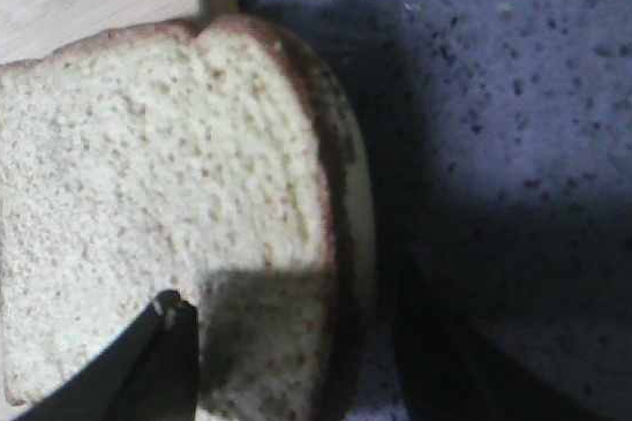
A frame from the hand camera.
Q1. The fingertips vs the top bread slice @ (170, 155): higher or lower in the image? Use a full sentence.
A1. The fingertips are lower in the image.

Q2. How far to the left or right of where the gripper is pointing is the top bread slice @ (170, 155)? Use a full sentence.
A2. Measured sideways from the fingers, the position of the top bread slice @ (170, 155) is 0.030 meters left.

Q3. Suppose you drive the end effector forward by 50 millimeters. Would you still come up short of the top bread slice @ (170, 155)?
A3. no

